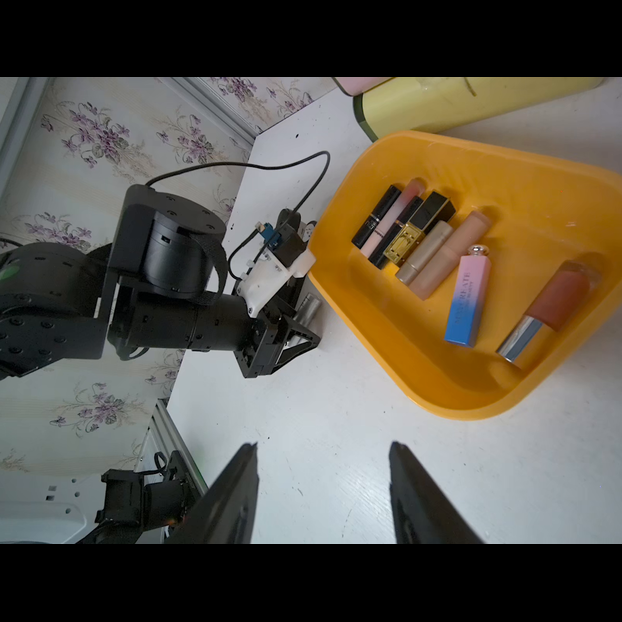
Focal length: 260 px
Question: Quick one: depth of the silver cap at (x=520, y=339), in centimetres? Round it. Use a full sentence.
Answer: The depth at the silver cap at (x=520, y=339) is 18 cm.

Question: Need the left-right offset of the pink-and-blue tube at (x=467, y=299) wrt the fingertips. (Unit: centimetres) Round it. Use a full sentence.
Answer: With respect to the gripper tips, the lateral displacement of the pink-and-blue tube at (x=467, y=299) is 12 cm to the right.

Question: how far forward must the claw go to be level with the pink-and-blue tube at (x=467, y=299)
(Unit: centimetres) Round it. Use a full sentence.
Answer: The forward offset of the pink-and-blue tube at (x=467, y=299) from the gripper's fingertips along the gripper's axis is 13 cm.

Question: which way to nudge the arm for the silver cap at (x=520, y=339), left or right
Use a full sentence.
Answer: To reach the silver cap at (x=520, y=339), the hand has to go right.

